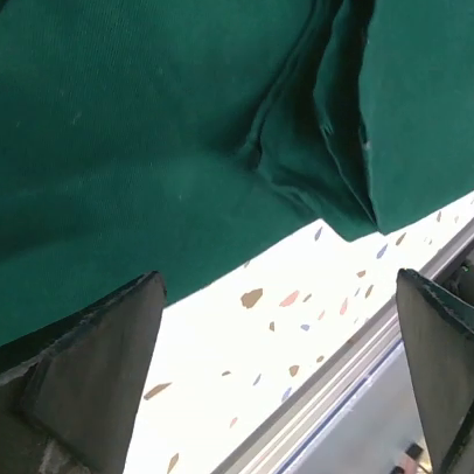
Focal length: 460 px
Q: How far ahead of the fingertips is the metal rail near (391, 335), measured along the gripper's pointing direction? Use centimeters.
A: 14.9cm
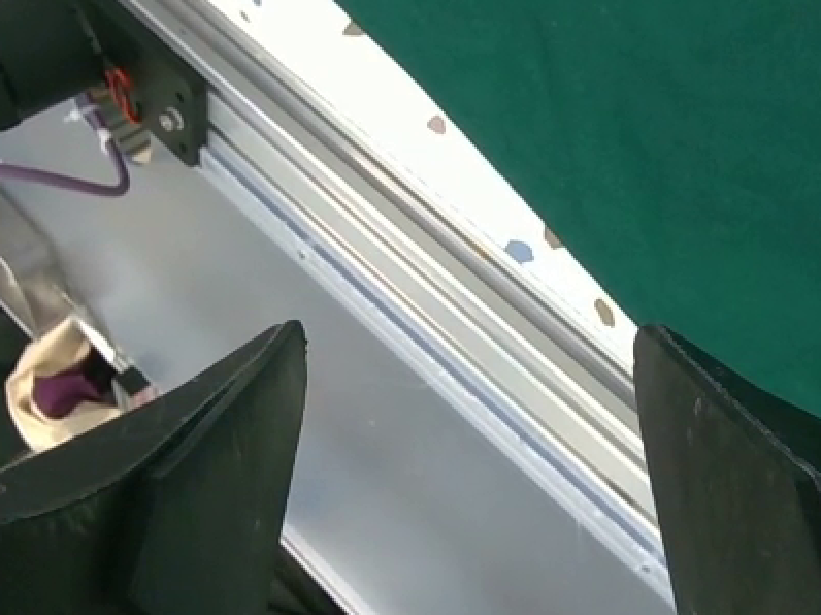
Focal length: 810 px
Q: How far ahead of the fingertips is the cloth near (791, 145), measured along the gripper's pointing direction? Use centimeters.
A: 8.3cm
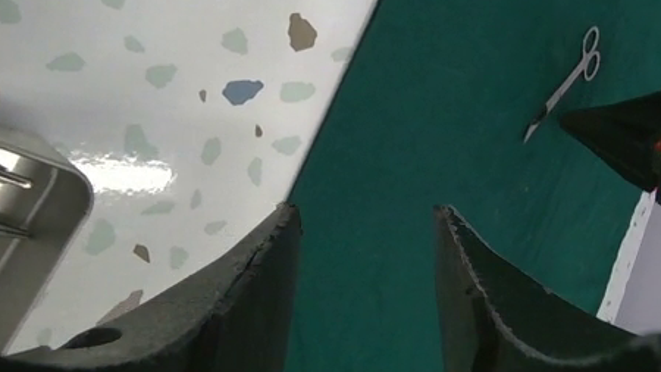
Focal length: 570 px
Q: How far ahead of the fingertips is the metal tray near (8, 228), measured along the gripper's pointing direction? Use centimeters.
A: 1.5cm
